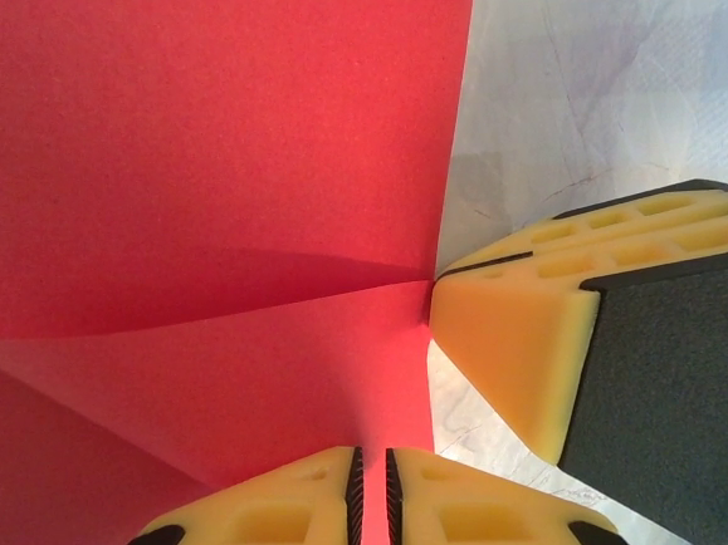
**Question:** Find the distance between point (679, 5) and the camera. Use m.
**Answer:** 0.169 metres

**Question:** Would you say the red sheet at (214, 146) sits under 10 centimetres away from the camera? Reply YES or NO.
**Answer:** YES

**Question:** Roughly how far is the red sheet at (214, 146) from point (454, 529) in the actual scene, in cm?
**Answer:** 6.8 centimetres

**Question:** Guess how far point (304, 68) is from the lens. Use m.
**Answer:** 0.085 metres

